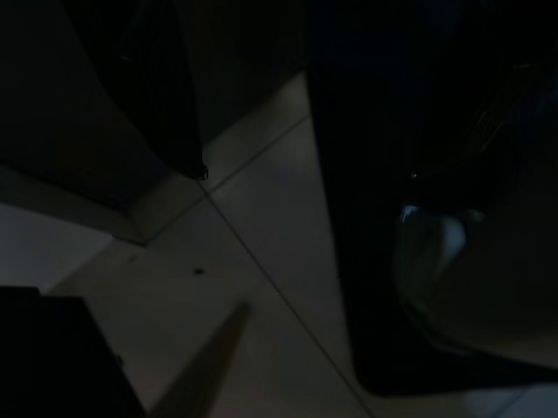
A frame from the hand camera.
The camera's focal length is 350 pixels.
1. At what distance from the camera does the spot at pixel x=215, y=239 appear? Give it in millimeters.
733
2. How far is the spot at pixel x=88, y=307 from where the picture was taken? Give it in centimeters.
73
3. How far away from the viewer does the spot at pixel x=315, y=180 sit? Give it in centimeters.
74
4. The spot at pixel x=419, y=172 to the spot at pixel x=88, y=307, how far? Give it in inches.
31
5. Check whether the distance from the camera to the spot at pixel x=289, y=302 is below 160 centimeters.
Yes
